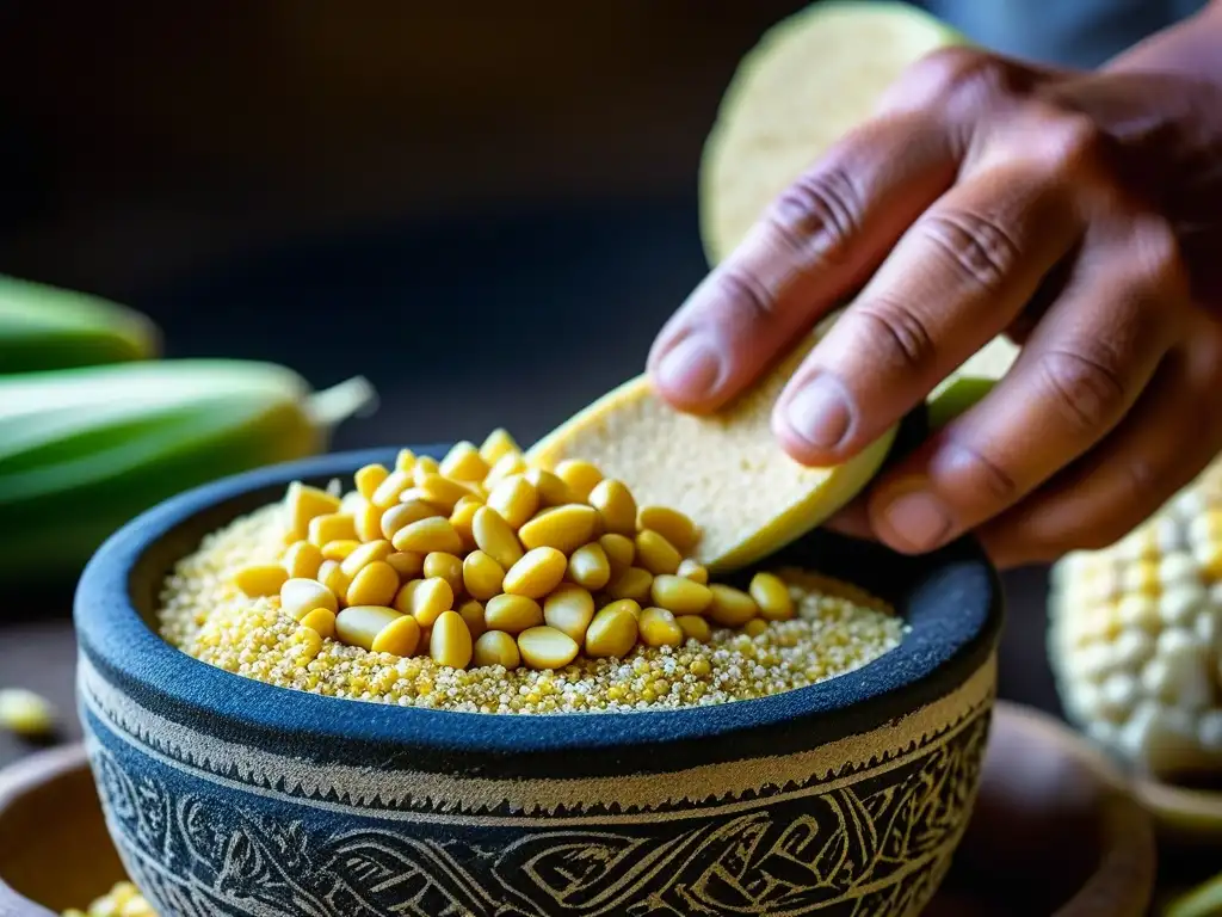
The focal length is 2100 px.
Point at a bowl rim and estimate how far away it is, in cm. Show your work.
Position in the image: (476, 730)
Endpoints: (81, 627), (961, 678)
Span in the image = sqrt((961 - 81)**2 + (678 - 627)**2) = 881 px
True span ~ 17.0 cm
Distance = focal length * true span / span in the image = 2100 * 17.0 / 881 = 40.5 cm
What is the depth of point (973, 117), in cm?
51.0
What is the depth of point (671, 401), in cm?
49.7
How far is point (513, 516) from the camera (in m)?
0.444
